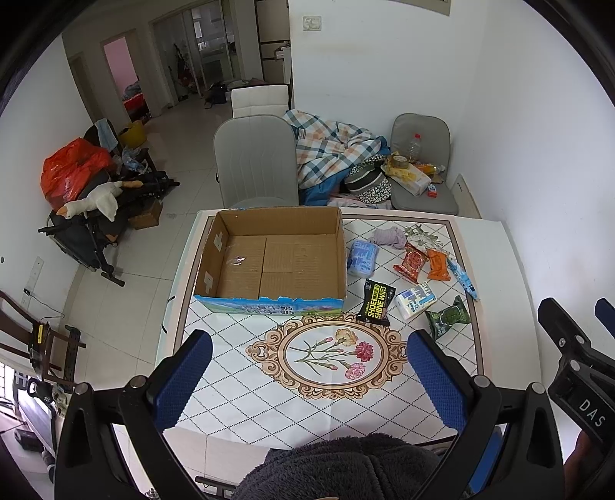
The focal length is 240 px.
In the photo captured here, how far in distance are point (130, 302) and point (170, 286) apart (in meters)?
0.379

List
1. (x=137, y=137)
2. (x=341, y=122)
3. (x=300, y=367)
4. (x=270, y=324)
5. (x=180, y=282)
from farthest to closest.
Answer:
(x=137, y=137), (x=341, y=122), (x=180, y=282), (x=270, y=324), (x=300, y=367)

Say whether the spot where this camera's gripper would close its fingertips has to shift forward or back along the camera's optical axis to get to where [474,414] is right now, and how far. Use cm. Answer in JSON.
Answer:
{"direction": "back", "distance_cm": 8.1}

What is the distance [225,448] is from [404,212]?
129.5cm

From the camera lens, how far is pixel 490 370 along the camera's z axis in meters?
0.443

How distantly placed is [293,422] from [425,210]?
1122 mm

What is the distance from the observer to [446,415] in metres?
0.066

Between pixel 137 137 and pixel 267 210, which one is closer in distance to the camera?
pixel 267 210

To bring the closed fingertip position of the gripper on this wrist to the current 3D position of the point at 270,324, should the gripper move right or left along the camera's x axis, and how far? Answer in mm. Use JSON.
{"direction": "left", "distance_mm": 93}

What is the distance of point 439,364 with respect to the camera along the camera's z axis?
0.265 ft

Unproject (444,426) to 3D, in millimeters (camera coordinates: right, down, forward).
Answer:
(324, 395, 390)

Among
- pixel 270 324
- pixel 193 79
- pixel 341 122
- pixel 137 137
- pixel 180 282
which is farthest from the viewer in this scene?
pixel 193 79

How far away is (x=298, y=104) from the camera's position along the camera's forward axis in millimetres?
1107

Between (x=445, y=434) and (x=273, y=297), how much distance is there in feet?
1.844

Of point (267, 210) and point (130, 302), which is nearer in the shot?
point (267, 210)

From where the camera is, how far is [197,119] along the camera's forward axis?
9.019 ft

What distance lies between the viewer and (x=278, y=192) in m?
1.102

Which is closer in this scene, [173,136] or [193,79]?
[173,136]

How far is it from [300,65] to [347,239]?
985 millimetres

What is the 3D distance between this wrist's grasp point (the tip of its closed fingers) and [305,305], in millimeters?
350

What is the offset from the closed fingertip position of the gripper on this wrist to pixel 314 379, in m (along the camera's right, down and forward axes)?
(0.012, 0.226, 0.348)

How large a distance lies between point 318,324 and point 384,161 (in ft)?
3.409

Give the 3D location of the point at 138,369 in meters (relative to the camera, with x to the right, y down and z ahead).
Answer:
(-1.079, 0.679, 1.085)

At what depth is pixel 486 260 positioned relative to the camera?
0.616m

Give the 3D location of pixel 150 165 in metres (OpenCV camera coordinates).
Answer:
(-1.558, -0.941, 1.794)

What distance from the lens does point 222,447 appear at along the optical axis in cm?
83.2

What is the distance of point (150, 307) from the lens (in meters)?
1.306
